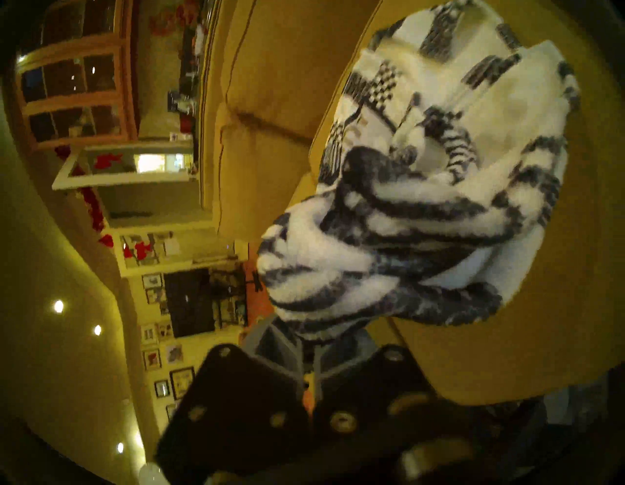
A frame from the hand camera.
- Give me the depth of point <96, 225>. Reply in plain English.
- It's about 9.1 feet away.
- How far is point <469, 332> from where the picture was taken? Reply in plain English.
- That's 1.1 feet.
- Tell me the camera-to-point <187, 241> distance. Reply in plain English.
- Close to 12.3 feet.
